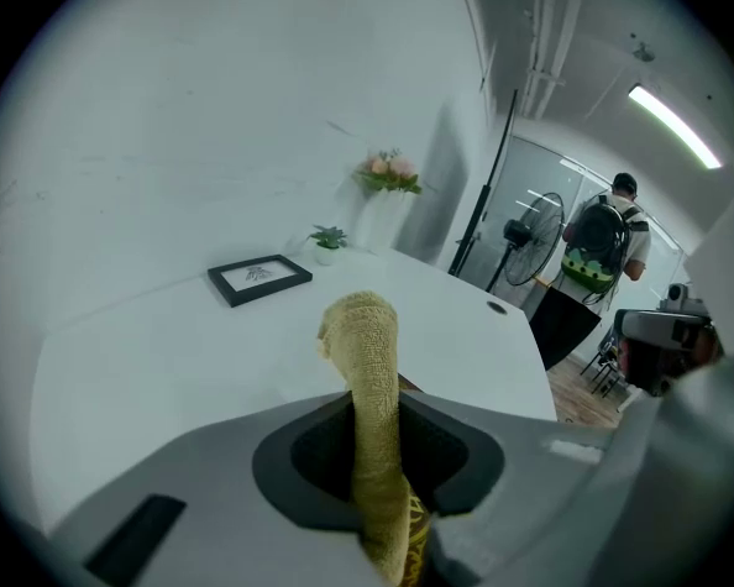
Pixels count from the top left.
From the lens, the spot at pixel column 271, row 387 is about 6.4 inches away.
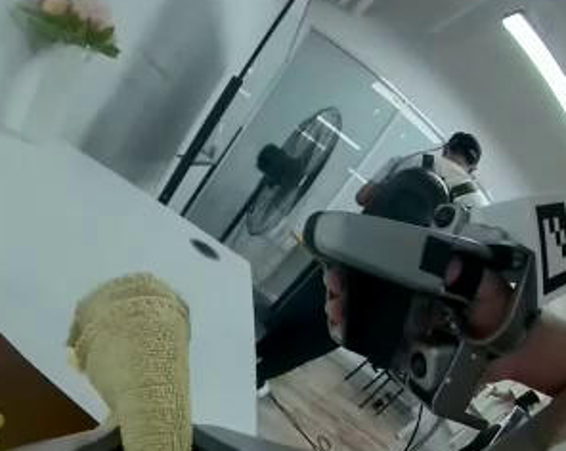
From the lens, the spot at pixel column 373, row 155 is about 127.4 inches away.
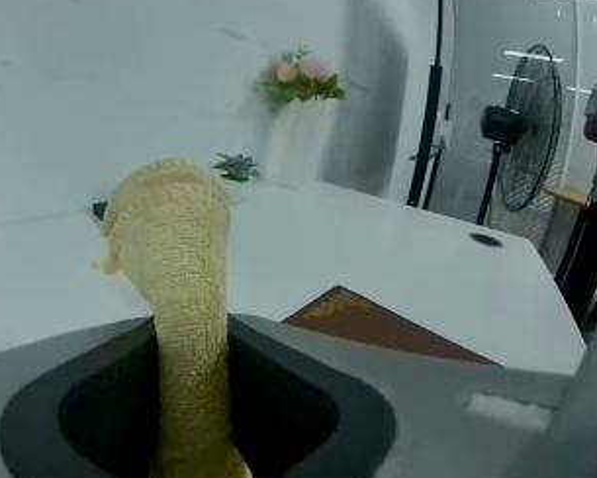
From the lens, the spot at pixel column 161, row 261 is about 3.7 inches away.
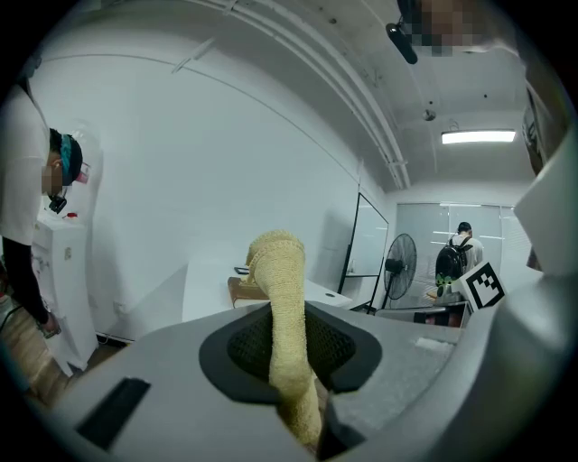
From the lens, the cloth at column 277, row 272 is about 3.9 inches away.
